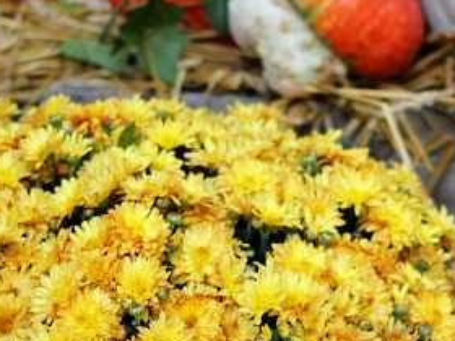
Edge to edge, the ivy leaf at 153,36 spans 6 centimetres.
